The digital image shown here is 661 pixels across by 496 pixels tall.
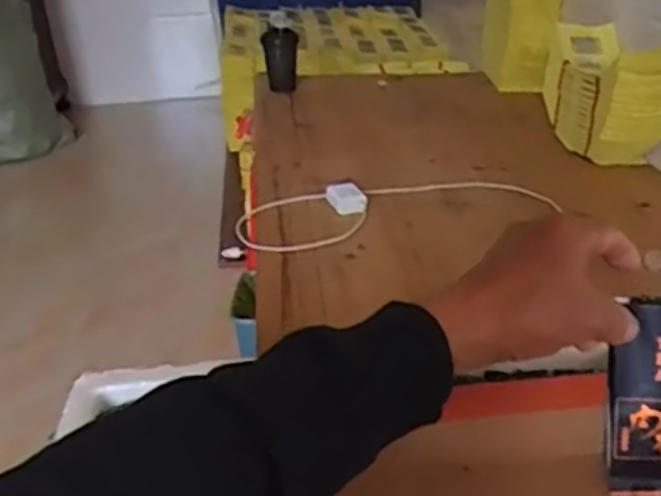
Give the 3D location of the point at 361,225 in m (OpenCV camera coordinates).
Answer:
(0.049, -0.035, 1.197)

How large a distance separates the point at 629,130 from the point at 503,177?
23.6cm

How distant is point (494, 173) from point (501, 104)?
39.9cm

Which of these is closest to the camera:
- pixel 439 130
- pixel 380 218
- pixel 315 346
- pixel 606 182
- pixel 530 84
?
pixel 315 346

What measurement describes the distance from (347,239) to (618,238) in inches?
29.13

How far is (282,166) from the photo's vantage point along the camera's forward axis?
148.0 cm

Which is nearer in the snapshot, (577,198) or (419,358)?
(419,358)

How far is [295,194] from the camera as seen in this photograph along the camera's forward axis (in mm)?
1338

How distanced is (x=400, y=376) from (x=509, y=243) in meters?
0.102

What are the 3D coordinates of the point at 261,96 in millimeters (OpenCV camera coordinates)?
(-164, -362, 1865)

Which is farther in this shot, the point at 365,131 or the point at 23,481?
the point at 365,131

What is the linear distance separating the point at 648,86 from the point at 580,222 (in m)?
1.004

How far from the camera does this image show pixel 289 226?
4.041ft

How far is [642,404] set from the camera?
47.9 centimetres

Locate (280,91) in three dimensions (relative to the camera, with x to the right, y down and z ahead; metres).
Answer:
(-0.122, -0.381, 1.895)

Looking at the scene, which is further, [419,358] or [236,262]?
[236,262]

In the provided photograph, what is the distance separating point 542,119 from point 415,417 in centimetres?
137.5

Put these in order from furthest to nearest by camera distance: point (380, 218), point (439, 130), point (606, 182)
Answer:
1. point (439, 130)
2. point (606, 182)
3. point (380, 218)

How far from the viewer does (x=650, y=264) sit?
1084 mm

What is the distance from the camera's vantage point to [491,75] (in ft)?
6.469

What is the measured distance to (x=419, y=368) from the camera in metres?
0.390

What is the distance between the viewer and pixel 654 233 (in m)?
1.177

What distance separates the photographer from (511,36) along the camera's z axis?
1.837 m
